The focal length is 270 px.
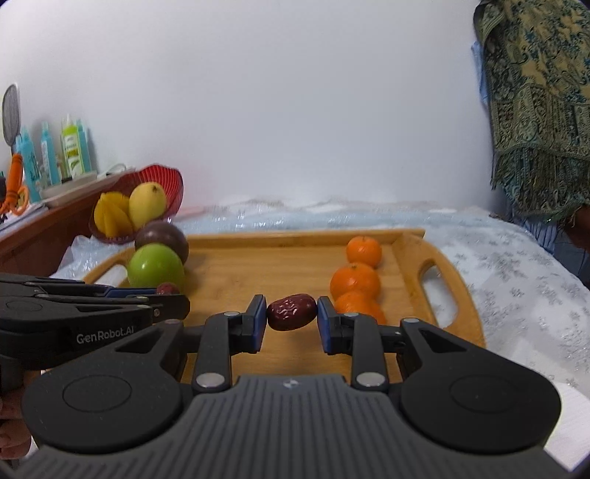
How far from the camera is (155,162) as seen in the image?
68.6cm

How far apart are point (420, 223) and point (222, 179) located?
0.486 meters

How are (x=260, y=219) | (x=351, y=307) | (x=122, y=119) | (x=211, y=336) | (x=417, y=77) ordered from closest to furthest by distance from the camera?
(x=211, y=336), (x=351, y=307), (x=260, y=219), (x=417, y=77), (x=122, y=119)

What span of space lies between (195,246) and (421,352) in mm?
341

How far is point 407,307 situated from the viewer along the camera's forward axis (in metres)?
0.216

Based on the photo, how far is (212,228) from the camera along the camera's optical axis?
434 mm

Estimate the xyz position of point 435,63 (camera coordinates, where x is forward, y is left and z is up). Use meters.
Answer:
(0.476, -0.327, 0.394)

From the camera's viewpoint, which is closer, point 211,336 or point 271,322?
point 211,336

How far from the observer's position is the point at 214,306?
9.71 inches

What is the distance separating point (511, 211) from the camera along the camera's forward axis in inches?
19.46

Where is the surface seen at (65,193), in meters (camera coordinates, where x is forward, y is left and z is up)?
(0.442, 0.495, 0.092)

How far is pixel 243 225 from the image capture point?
1.424 feet

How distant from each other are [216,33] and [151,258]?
58.9cm

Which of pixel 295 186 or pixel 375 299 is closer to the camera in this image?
pixel 375 299

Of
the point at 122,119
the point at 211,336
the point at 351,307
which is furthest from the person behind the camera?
the point at 122,119

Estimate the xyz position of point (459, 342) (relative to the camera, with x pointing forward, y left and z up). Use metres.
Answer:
(0.069, -0.052, -0.034)

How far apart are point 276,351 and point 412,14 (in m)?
0.705

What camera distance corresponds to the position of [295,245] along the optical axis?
340mm

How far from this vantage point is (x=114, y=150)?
0.687m

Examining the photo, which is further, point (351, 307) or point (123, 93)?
point (123, 93)

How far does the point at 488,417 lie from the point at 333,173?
2.044 feet

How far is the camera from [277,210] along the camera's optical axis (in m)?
0.570

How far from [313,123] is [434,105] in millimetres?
290
